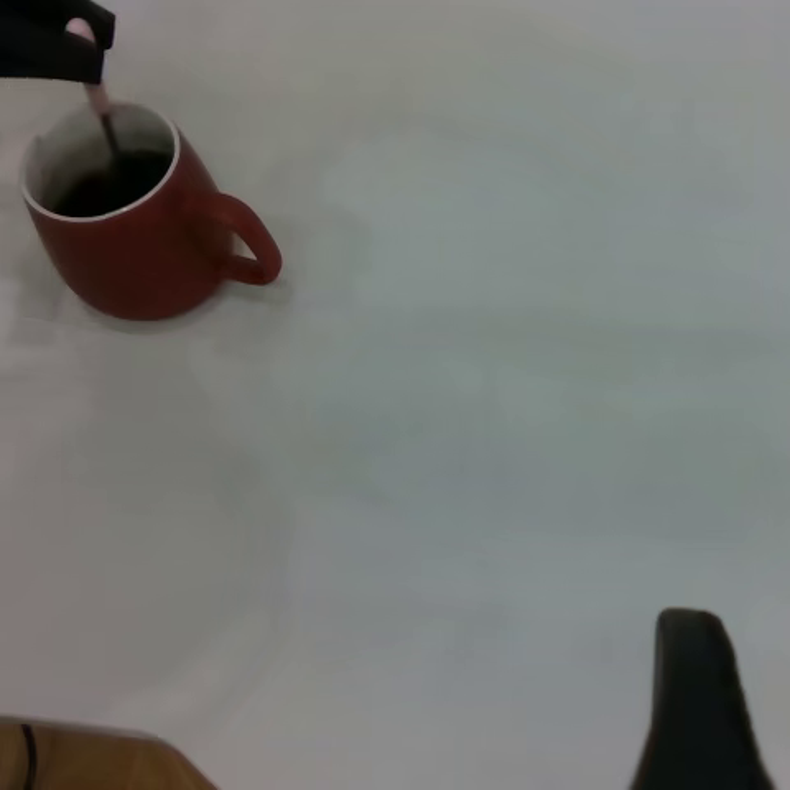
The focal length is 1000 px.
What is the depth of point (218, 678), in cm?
46.8
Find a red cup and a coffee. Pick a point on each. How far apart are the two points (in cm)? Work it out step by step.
Red cup: at (144, 262), depth ≈ 52.4 cm
Coffee: at (116, 188), depth ≈ 55.2 cm
Difference across the image ≈ 5.1 cm
Depth difference = 55.2 − 52.4 = 2.8 cm
Distance = √(difference across the image² + depth difference²) = √(5.1² + 2.8²) = 5.8 cm
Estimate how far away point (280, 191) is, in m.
0.616
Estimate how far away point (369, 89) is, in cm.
66.0
